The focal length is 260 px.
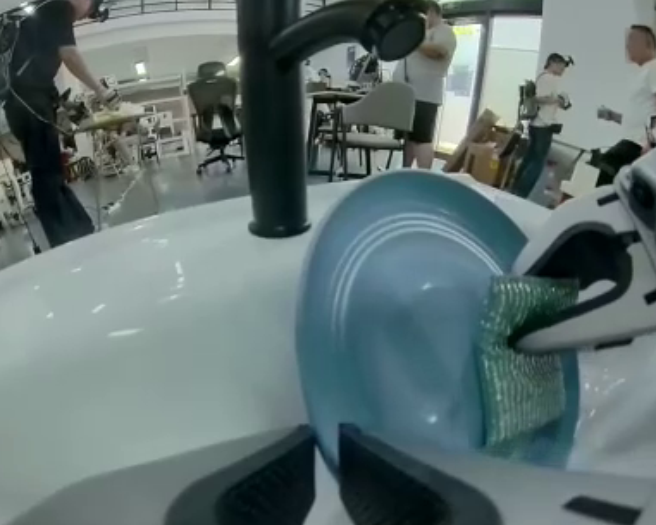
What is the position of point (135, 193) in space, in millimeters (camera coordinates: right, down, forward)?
(-1790, -697, 2100)

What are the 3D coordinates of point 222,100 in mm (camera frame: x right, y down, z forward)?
(-1020, -1635, 2316)

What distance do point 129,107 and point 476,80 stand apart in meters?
4.254

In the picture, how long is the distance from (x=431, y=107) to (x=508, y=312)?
6.988ft

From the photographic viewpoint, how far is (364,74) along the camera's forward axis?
6.035ft

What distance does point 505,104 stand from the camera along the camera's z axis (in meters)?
2.997

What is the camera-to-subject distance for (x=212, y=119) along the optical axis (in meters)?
2.383

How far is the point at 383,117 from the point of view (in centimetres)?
140.0

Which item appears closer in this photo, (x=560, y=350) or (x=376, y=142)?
(x=560, y=350)

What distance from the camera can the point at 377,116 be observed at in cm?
139.6

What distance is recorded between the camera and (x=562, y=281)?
0.463 feet

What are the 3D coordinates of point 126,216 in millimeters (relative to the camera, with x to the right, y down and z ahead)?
(-1409, -368, 1565)

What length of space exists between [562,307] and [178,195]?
7.732 feet

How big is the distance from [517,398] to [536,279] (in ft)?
0.251

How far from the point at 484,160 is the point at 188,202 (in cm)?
298.4

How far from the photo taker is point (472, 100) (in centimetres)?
335.6

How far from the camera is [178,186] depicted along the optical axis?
222.1 centimetres

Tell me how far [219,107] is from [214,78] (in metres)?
0.291

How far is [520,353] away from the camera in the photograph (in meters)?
0.137
